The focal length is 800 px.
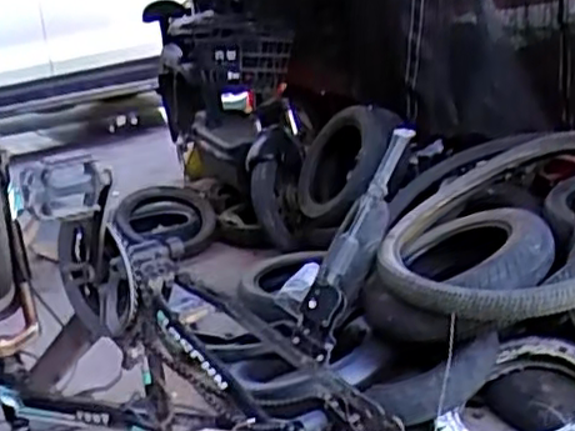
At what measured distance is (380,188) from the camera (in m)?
1.045

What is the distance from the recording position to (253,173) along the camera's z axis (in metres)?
2.660

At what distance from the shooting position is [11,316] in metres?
1.567

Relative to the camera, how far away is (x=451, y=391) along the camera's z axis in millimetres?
1539

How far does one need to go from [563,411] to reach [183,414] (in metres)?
0.735

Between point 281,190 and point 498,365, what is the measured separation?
1.166 metres

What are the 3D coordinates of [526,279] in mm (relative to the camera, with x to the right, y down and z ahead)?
(456, 121, 1502)

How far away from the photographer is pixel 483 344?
1.531 metres

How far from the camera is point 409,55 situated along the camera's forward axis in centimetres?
245.1

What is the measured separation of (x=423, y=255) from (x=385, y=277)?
221mm

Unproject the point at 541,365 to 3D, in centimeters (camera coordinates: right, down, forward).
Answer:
(51.3, 30.2, 158.9)

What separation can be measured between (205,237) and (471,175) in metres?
1.231

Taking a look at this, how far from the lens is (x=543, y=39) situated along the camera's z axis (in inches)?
88.47

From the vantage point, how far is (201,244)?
283.8 cm

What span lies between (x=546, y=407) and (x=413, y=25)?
1313mm

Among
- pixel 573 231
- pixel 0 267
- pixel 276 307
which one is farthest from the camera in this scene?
pixel 276 307

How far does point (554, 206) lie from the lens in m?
1.827

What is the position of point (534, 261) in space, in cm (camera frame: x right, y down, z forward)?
(47.6, 8.9, 152.1)

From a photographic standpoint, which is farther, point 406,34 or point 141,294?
point 406,34

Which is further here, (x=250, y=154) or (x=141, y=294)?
(x=250, y=154)

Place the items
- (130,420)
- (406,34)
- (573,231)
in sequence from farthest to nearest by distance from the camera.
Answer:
(406,34) → (573,231) → (130,420)

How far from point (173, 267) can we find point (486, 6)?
1597mm
